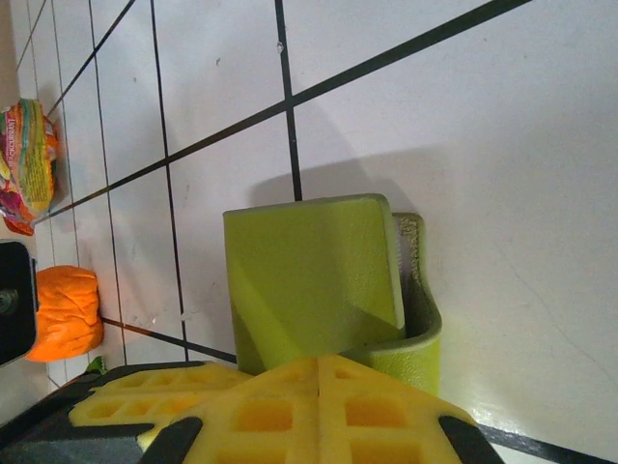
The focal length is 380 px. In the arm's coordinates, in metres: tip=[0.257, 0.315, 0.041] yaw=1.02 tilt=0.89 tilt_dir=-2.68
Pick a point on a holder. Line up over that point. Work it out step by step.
Holder: pixel (309, 281)
Spot straight below the gripper: (349, 363)
Offset right in the image ≈ -0.013 m
Offset up in the image ≈ 0.020 m
Image right, in the arm's axes = (cos(yaw), sin(yaw)) = (cos(1.02), sin(1.02)) = (0.523, 0.852)
Image up, in the arm's axes = (-sin(yaw), cos(yaw)) = (-0.852, 0.523)
Move = offset right × image right + offset up × image up = -0.013 × (0.523, 0.852) + 0.020 × (-0.852, 0.523) = (-0.024, -0.001) m
Target = tip + move = (0.257, 0.315) + (-0.024, -0.001) = (0.233, 0.314) m
Distance to move = √((-0.024)² + (-0.001)²) = 0.024 m
Lined up before the move (within 0.02 m)? 0.024 ≥ 0.02, so no
